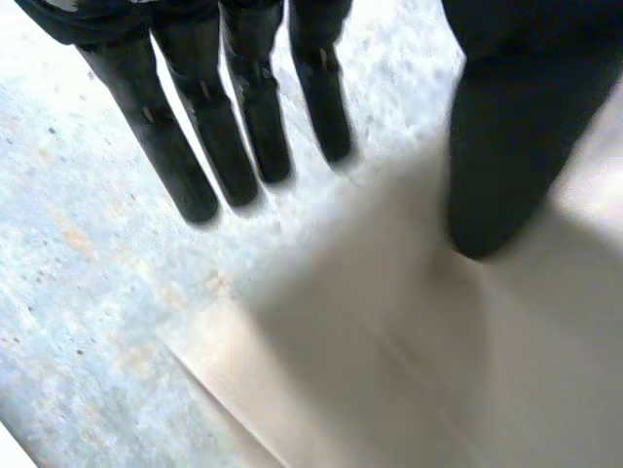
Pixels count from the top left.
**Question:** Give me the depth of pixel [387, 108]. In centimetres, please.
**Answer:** 56.8 cm

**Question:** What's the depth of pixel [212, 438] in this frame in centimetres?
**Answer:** 50.0 cm

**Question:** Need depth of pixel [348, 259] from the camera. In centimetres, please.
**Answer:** 53.5 cm

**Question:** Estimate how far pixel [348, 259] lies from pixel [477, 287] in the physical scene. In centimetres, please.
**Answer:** 18.4 cm

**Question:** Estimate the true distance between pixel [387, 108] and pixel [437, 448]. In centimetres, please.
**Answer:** 47.8 cm

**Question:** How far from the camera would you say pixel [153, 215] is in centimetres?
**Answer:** 54.3 cm

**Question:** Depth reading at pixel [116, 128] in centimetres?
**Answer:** 56.2 cm

